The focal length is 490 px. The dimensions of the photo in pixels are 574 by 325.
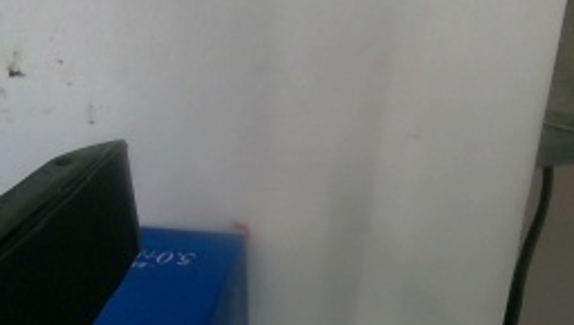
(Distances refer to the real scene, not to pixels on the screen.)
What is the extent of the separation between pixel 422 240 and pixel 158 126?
14.6 centimetres

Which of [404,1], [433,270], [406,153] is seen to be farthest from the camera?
[433,270]

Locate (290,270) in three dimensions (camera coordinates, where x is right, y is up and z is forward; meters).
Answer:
(0.002, -0.057, 0.265)

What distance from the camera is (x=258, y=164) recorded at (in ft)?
0.804

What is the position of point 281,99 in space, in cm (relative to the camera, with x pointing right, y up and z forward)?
(-0.2, 3.0, 23.2)

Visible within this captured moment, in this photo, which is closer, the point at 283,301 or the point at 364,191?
the point at 364,191

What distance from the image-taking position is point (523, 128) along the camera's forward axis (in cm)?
22.2

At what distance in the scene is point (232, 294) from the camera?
9.22 inches

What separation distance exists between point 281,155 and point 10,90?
0.137m

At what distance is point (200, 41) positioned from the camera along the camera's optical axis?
0.227 metres

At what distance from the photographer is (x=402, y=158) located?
0.234 metres

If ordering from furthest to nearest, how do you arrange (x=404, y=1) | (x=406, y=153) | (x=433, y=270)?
1. (x=433, y=270)
2. (x=406, y=153)
3. (x=404, y=1)

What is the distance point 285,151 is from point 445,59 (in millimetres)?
87

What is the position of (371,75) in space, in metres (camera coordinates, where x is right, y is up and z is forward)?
(0.039, 0.041, 0.222)

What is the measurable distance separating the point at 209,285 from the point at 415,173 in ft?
0.361

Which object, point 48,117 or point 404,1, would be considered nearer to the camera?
point 404,1

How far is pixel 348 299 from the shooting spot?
26.7cm

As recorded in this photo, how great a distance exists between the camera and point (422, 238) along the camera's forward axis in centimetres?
24.8

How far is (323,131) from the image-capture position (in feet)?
0.769

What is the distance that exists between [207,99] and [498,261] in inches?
6.68

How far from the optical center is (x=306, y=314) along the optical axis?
27.4 centimetres

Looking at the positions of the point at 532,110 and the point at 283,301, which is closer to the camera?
the point at 532,110
